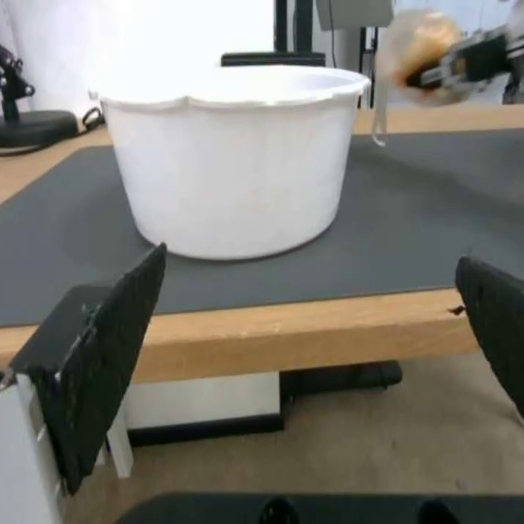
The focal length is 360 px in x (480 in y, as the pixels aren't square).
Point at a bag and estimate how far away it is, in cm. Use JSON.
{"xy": [418, 45], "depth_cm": 37.8}
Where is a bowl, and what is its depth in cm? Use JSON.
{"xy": [231, 156], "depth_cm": 24.2}
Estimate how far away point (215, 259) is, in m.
0.29
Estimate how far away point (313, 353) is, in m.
0.24
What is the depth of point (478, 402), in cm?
121.5
